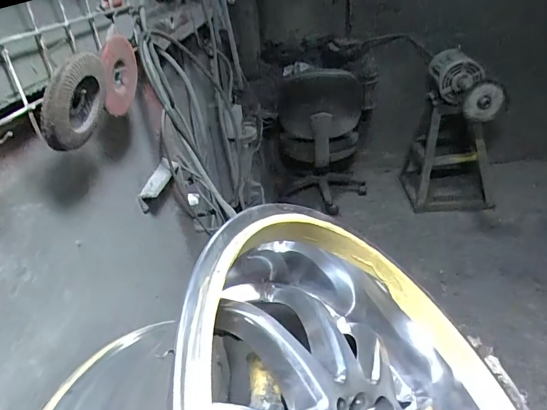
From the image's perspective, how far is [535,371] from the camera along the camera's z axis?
1.301 m

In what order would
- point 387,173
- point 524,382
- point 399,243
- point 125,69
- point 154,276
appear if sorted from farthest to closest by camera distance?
1. point 387,173
2. point 399,243
3. point 524,382
4. point 154,276
5. point 125,69

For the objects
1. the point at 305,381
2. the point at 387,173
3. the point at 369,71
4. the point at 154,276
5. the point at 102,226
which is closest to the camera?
the point at 305,381

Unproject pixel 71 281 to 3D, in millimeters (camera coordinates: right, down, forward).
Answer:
(-246, 93, 498)

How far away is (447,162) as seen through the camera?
193.9 centimetres

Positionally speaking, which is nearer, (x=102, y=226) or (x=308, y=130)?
(x=102, y=226)

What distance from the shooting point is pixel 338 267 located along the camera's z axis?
0.538 metres

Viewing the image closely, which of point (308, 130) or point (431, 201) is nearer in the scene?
point (308, 130)

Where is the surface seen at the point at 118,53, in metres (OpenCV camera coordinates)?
(-0.185, -0.182, 0.491)

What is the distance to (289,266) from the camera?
0.488m

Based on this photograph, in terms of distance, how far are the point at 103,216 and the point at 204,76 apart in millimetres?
679

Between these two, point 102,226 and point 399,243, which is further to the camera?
point 399,243

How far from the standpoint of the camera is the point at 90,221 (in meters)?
0.546

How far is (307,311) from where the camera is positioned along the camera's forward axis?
0.446 metres

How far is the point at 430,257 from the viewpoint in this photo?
1.767 metres

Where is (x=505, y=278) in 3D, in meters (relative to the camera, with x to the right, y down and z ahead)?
(0.912, 0.288, 1.612)

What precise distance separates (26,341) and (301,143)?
1.563 m

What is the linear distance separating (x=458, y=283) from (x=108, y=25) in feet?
5.025

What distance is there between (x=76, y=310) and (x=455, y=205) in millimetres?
1861

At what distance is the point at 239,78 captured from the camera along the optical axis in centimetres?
130.7

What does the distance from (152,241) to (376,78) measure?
141.1cm

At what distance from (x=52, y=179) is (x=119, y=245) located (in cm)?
17.6

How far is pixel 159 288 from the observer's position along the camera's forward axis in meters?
0.728
